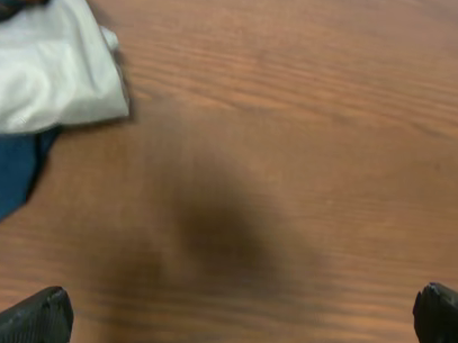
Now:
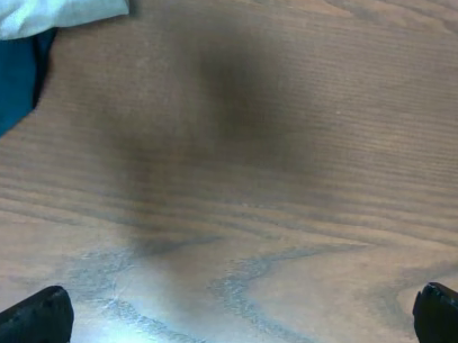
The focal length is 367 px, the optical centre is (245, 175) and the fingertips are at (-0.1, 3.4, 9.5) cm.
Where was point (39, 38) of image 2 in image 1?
[42, 137]
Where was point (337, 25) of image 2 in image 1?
[318, 128]
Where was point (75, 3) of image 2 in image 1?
[82, 102]
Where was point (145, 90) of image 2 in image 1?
[138, 187]
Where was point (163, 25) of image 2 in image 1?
[159, 129]
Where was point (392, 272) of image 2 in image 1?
out of view
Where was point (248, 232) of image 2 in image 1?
[247, 328]
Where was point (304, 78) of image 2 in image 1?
[293, 172]
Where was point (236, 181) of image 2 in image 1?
[231, 274]
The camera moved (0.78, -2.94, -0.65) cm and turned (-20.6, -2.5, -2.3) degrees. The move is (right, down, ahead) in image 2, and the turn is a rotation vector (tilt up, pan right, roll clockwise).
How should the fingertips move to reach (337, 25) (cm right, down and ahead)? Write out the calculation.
In image 1: (318, 128)
Lens distortion: small
With the camera's turn undone = (318, 128) rotated by (20.6, 2.5, 2.3) degrees = (350, -17)
Disparity in y = -17 - 25 = -42 px
Pixels from centre = -17 - 175 = -192 px
Depth = (focal length * move down - pixels from centre * move ahead) / disparity = (367 * (-2.94) - (-192) * (-0.65)) / (-42) = (-1078.98 - 124.8) / (-42) = -1203.78 / (-42) = 28.7 cm
Right of the camera = (x - centre x) * depth / focal length = (337 - 245) * 28.7 / 367 = 7.2 cm
Down from the camera = (y - centre y) * depth / focal length = (25 - 175) * 28.7 / 367 = -11.7 cm
From the fingertips = (right, down, depth) - fingertips = (7.2, -11.7, 28.7) - (-0.1, 3.4, 9.5) = (7.3, -15.1, 19.2) cm
Between the fingers? no
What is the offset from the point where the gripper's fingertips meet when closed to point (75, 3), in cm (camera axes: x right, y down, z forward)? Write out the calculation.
In image 1: (82, 102)
Lens distortion: small
With the camera's turn undone = (82, 102) rotated by (20.6, 2.5, 2.3) degrees = (84, -57)
Disparity in y = -57 - 3 = -60 px
Pixels from centre = -57 - 175 = -232 px
Depth = (focal length * move down - pixels from centre * move ahead) / disparity = (367 * (-2.94) - (-232) * (-0.65)) / (-60) = (-1078.98 - 150.8) / (-60) = -1229.78 / (-60) = 20.5 cm
Right of the camera = (x - centre x) * depth / focal length = (75 - 245) * 20.5 / 367 = -9.5 cm
Down from the camera = (y - centre y) * depth / focal length = (3 - 175) * 20.5 / 367 = -9.6 cm
From the fingertips = (right, down, depth) - fingertips = (-9.5, -9.6, 20.5) - (-0.1, 3.4, 9.5) = (-9.4, -13.0, 11.0) cm
Between the fingers? no
